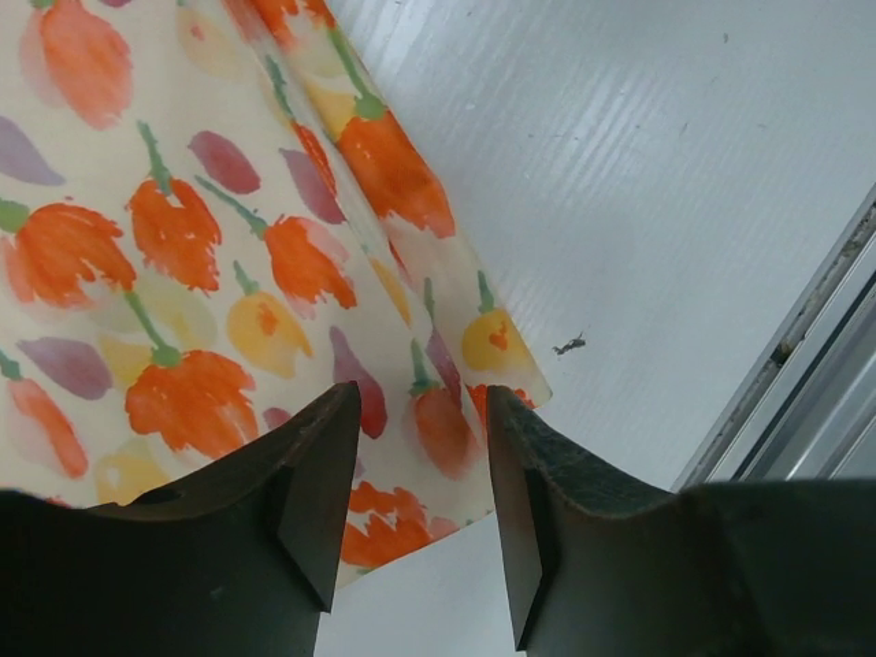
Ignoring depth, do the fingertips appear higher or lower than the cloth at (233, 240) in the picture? lower
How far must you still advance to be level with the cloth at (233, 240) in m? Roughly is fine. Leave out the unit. 0.05
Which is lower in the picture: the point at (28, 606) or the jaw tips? the point at (28, 606)
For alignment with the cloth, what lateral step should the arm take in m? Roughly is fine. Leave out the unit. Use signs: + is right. -0.06
